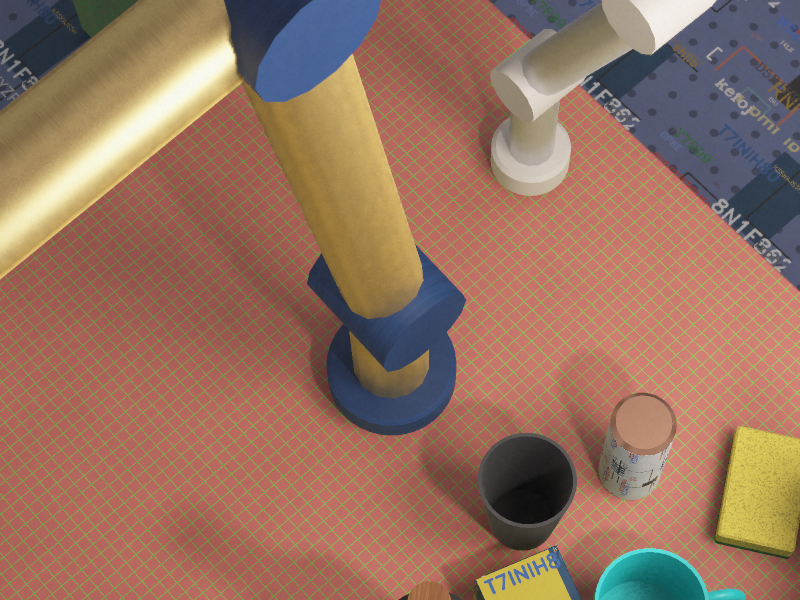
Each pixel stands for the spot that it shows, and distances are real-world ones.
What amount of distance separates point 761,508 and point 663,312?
0.665ft

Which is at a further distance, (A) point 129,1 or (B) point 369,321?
(A) point 129,1

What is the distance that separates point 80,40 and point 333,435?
1.30m

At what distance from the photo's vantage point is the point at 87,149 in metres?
0.98

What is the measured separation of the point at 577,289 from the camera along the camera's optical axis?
174.0cm

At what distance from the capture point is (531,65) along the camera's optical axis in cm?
158.6

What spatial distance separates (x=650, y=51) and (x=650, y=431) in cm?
33.7

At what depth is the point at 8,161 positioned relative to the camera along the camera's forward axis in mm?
968

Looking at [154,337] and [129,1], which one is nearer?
[154,337]

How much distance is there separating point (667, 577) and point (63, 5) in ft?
5.19

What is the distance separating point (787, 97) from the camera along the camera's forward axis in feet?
9.09

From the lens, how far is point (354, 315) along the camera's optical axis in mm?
1503

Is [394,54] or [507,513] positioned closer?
[507,513]

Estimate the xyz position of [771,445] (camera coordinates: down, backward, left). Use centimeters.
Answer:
(12.4, -165.4, -31.6)

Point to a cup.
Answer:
(526, 488)

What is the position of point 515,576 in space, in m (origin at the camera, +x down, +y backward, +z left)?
(0.223, -1.569, -0.093)

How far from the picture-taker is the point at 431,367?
66.05 inches

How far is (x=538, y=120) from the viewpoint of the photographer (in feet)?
5.47
